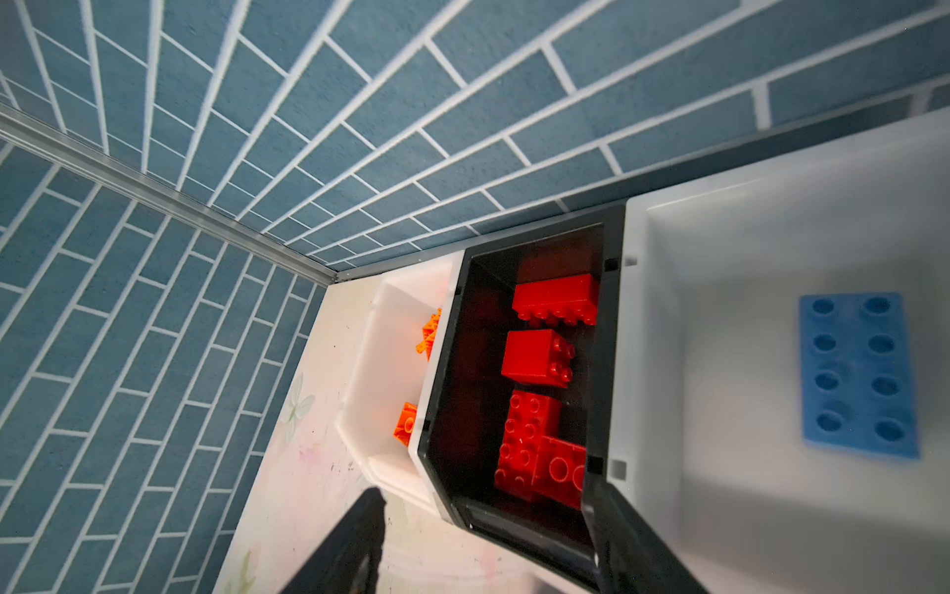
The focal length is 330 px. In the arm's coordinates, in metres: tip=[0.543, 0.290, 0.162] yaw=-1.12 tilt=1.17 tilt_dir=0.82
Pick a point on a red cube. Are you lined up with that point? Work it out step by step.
Red cube: pixel (539, 353)
Where the gripper would land if lowered straight down: (643, 518)
Offset right in the image: about -0.037 m
Offset up in the image: about 0.093 m
Image right, in the arm's axes = (cos(yaw), sin(yaw)) = (cos(-1.12), sin(-1.12)) = (0.436, -0.900)
Image up, in the arm's axes = (-sin(yaw), cos(yaw)) = (0.900, 0.436)
Move = offset right * image right + offset up * image up = -0.037 * (0.436, -0.900) + 0.093 * (0.900, 0.436) = (0.068, 0.074) m
Target = tip + move = (0.543, 0.290) + (0.068, 0.074) = (0.611, 0.364) m
Length of the move = sqrt(0.068^2 + 0.074^2) = 0.100 m
Lined up (within 0.02 m)? 0.100 >= 0.02, so no
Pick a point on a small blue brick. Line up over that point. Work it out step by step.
Small blue brick: pixel (859, 413)
Where the gripper would land if lowered straight down: (643, 518)
Offset right in the image: about 0.099 m
Offset up in the image: about 0.032 m
Image right, in the arm's axes = (cos(yaw), sin(yaw)) = (cos(-1.12), sin(-1.12)) = (0.436, -0.900)
Image up, in the arm's axes = (-sin(yaw), cos(yaw)) = (0.900, 0.436)
Move = offset right * image right + offset up * image up = 0.099 * (0.436, -0.900) + 0.032 * (0.900, 0.436) = (0.072, -0.075) m
Target = tip + move = (0.543, 0.290) + (0.072, -0.075) = (0.615, 0.215) m
Length of the move = sqrt(0.072^2 + (-0.075)^2) = 0.104 m
Lined up before moving (within 0.02 m)? 0.104 >= 0.02, so no
